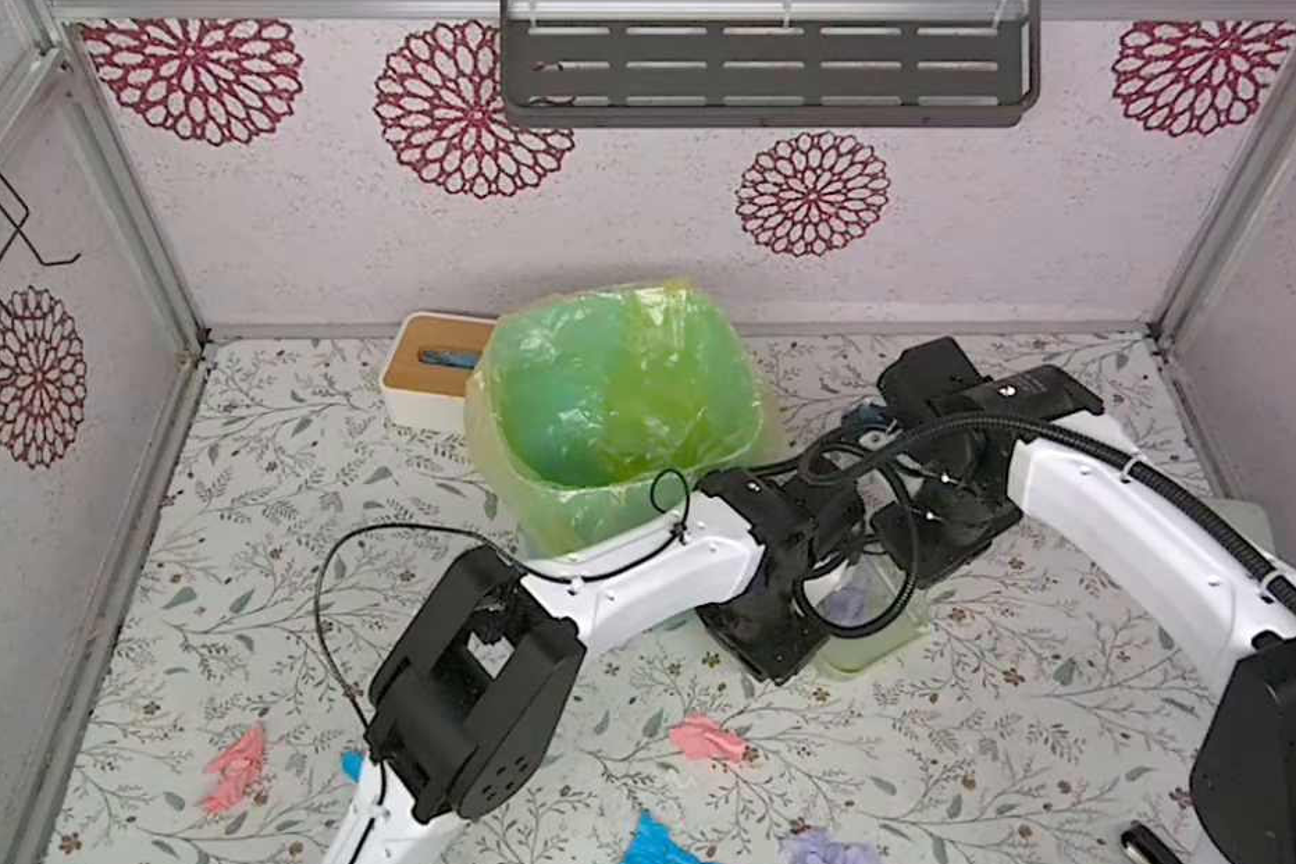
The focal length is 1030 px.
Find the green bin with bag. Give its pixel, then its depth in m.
(597, 413), 0.983 m
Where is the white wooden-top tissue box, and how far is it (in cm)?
(428, 362), 115.3 cm
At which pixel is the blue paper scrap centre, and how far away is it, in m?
(651, 849), 0.861 m
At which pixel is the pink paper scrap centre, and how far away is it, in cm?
(698, 736), 90.6 cm
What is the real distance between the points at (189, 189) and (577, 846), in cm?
78.7
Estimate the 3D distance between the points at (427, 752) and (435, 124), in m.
0.703
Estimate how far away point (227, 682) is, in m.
0.957
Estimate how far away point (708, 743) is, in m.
0.901
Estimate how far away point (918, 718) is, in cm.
93.1
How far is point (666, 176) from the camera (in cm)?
112.1
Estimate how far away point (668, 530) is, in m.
0.656
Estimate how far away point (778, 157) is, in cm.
110.9
